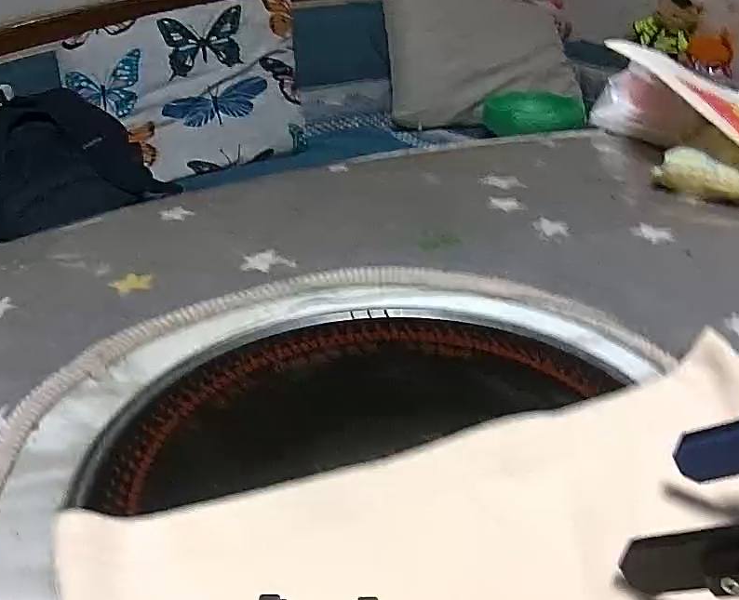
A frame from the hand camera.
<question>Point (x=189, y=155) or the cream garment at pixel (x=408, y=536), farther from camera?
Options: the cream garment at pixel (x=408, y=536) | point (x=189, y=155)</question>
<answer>point (x=189, y=155)</answer>
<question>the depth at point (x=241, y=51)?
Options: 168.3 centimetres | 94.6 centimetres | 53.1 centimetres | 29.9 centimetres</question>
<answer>168.3 centimetres</answer>
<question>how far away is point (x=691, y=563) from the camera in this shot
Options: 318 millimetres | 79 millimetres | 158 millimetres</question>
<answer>158 millimetres</answer>
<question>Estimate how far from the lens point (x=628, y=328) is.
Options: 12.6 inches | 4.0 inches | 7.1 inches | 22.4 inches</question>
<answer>12.6 inches</answer>
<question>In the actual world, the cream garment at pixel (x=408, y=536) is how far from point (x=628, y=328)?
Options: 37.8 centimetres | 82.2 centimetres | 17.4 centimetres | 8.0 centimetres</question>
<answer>17.4 centimetres</answer>
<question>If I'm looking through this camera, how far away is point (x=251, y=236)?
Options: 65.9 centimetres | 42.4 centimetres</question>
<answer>42.4 centimetres</answer>
